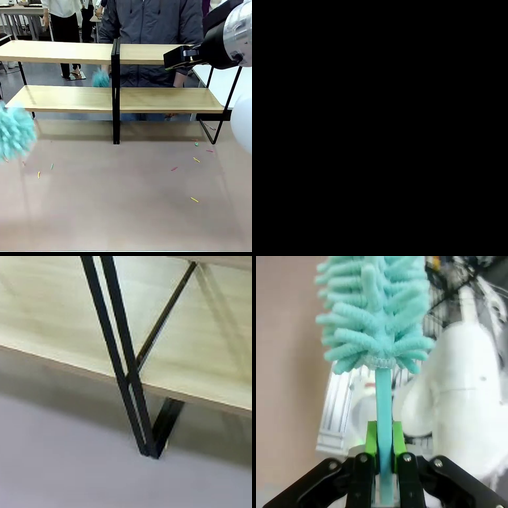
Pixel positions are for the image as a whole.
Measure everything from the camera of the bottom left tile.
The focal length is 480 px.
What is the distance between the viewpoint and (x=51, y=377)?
28.09 inches

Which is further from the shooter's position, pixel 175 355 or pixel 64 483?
pixel 64 483

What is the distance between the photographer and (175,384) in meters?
0.467

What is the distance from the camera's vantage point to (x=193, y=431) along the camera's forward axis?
61.7 cm

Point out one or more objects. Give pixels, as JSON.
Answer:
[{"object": "shelves", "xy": [225, 265]}]

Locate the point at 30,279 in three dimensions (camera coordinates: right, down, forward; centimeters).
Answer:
(-12.8, -13.4, 60.9)

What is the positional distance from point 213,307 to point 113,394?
21.5 centimetres

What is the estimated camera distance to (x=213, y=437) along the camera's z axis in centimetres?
60.6

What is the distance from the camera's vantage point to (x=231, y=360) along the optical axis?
1.553 ft

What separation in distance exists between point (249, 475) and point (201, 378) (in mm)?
172

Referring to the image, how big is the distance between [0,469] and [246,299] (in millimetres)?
392

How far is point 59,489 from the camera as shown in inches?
23.69

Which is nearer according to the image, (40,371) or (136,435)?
(136,435)

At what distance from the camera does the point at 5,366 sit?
0.744 m

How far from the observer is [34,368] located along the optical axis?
731 millimetres

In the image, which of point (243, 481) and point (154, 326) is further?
point (243, 481)

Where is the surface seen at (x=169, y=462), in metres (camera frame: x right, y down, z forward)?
(0.055, 0.102, 0.596)

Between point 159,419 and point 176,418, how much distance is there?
0.023m
